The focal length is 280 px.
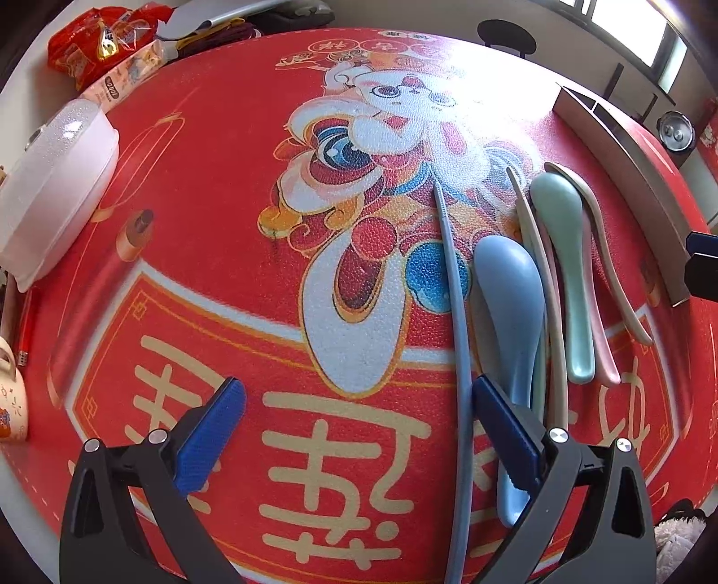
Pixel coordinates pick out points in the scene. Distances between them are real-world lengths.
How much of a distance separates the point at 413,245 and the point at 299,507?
0.14m

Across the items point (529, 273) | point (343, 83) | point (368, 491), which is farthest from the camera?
point (343, 83)

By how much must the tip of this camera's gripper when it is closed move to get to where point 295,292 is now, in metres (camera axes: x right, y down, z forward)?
(-0.030, -0.038, 0.002)

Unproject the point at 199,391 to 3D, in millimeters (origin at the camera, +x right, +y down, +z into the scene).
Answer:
(-76, 45, 114)

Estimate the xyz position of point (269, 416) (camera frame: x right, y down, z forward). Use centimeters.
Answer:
(-3.9, 5.2, 11.1)

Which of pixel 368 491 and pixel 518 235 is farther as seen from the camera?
pixel 518 235

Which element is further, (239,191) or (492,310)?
(239,191)

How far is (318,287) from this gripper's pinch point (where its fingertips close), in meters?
0.04

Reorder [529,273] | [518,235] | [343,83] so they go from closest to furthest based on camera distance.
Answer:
1. [529,273]
2. [518,235]
3. [343,83]

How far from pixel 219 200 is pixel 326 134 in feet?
0.30

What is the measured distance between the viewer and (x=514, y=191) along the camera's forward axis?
158 millimetres

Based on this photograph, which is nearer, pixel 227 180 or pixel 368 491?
pixel 368 491

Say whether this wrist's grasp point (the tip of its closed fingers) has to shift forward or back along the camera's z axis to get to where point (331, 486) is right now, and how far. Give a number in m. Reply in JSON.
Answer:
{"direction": "back", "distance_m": 0.031}

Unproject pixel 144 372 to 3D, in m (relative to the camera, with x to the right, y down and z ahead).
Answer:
(-0.117, 0.041, 0.116)

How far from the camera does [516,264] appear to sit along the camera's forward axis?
0.393 ft

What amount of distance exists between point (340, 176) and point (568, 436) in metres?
0.17

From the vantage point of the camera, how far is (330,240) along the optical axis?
0.468ft

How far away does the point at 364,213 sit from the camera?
0.15 m

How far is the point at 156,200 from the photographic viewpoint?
161mm

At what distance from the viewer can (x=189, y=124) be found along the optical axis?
0.659 feet

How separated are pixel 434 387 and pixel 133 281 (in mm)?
187

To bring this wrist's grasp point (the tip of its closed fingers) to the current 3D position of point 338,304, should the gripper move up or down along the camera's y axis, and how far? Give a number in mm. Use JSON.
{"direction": "up", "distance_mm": 32}

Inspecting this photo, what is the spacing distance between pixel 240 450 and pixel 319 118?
0.23 meters

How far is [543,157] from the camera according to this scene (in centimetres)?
17.7

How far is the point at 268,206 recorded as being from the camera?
0.500ft

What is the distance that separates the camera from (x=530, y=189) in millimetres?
152

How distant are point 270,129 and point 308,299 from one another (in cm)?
15.3
